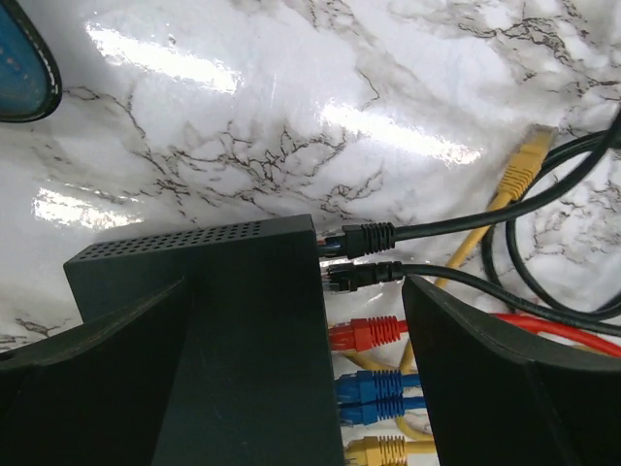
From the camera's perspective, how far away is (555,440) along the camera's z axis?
0.197 feet

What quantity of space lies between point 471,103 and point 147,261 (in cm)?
16.9

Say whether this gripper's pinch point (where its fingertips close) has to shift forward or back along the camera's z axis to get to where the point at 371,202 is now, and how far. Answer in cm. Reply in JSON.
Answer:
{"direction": "forward", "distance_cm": 4.4}

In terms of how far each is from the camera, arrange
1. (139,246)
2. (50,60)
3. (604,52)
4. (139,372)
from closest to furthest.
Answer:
1. (139,372)
2. (50,60)
3. (139,246)
4. (604,52)

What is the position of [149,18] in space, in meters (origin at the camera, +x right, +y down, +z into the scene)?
(-0.065, -0.087, 0.150)

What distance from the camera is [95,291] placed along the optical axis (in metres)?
0.15

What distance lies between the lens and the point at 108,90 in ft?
0.50

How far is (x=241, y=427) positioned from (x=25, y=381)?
125 mm

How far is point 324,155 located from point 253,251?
63mm

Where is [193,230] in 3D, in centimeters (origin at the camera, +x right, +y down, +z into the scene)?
(-5.4, -0.3, 17.2)

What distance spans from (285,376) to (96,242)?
4.07 inches

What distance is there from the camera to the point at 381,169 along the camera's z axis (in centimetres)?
19.0

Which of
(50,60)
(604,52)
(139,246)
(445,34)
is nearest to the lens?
(50,60)

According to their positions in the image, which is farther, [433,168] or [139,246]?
[433,168]

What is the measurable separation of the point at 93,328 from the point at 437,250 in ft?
0.56

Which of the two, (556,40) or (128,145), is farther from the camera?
(556,40)

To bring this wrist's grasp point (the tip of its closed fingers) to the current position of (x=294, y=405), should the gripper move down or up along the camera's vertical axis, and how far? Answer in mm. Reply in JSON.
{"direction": "down", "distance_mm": 57}

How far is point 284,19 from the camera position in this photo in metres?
0.16

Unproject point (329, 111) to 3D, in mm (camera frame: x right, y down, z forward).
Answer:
(8, -58, 176)

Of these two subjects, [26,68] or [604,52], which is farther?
[604,52]

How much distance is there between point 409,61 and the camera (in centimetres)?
17.8

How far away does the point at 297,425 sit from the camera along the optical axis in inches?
6.84

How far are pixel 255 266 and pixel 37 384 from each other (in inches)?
3.43

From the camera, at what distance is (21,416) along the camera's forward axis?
0.209ft

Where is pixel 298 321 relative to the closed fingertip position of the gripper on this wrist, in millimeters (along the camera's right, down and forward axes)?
(0, 16, 8)

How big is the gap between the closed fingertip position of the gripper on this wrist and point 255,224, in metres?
0.04

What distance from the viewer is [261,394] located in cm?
16.7
